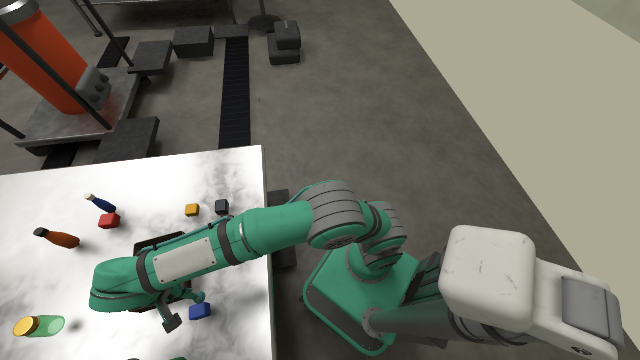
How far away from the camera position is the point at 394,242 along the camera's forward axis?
0.51 metres

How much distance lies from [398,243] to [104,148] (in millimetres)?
2442

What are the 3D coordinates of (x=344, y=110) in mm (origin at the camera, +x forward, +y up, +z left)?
(2551, 755, -266)

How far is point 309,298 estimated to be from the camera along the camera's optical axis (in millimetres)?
1352

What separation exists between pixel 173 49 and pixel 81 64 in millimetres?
1055

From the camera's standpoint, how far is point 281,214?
1.210 ft

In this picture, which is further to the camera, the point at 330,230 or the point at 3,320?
the point at 3,320

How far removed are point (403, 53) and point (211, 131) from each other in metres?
2.64

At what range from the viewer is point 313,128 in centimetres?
240.4

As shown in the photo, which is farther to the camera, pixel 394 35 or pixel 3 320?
pixel 394 35

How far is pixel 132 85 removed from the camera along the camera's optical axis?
236.1 centimetres

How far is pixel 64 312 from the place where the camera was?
751 millimetres

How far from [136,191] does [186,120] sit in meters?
1.71

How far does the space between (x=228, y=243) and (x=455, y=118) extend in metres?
2.78

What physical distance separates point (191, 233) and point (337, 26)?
3.93 m

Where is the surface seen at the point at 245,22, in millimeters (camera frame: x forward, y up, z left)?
(3505, 2351, 1112)

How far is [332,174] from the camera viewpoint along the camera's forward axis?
83.20 inches

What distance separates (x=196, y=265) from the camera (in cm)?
37.2

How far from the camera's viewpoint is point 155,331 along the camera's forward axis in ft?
2.39

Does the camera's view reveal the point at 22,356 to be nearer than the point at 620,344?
No

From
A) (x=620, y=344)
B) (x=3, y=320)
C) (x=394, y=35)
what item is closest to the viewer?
(x=620, y=344)

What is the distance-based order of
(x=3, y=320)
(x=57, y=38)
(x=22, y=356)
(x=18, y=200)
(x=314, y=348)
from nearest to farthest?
(x=22, y=356), (x=3, y=320), (x=18, y=200), (x=314, y=348), (x=57, y=38)

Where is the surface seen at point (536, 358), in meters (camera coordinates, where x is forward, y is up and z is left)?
(1.436, -1.091, -1.324)
